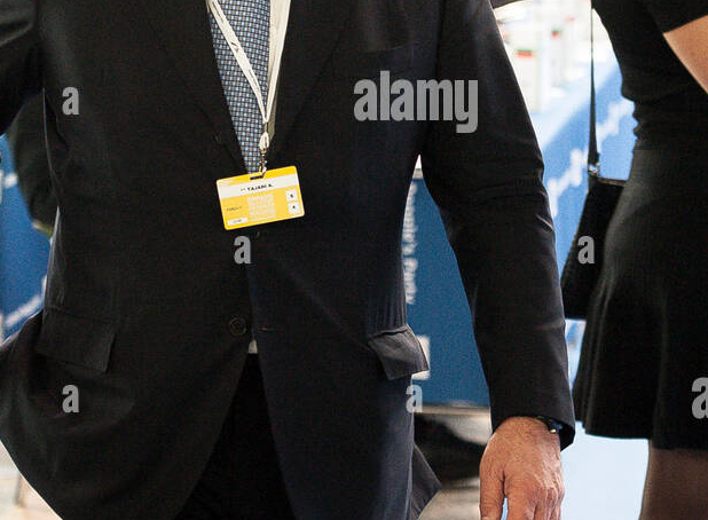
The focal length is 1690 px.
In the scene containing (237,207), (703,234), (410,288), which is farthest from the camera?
(410,288)

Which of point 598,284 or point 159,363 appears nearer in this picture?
point 159,363

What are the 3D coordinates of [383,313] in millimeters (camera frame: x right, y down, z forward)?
(30, 53, 1707)

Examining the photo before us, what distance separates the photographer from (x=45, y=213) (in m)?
2.76

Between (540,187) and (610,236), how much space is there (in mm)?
627

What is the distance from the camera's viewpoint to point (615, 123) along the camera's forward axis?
17.9ft

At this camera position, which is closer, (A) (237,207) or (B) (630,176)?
(A) (237,207)

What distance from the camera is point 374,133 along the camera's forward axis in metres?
1.65

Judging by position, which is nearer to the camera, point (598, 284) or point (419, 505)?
point (419, 505)

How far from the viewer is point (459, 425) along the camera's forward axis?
4414mm

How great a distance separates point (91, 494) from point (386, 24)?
55 centimetres

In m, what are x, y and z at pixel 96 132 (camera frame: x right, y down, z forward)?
(-0.25, -0.12, 1.63)

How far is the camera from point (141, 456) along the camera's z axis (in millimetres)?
1660

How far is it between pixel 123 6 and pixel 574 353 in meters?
3.44

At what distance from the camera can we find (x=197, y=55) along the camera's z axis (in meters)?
1.63

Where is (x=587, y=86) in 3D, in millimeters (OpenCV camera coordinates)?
(698, -519, 5014)

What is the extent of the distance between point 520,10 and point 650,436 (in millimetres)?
3309

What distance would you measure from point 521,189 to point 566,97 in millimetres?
3129

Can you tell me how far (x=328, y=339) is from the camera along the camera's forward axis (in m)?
1.65

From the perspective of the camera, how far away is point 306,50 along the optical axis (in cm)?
163

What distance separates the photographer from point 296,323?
1.63 m

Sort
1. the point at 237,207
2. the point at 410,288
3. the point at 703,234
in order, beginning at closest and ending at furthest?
the point at 237,207, the point at 703,234, the point at 410,288

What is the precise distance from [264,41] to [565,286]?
0.90 meters
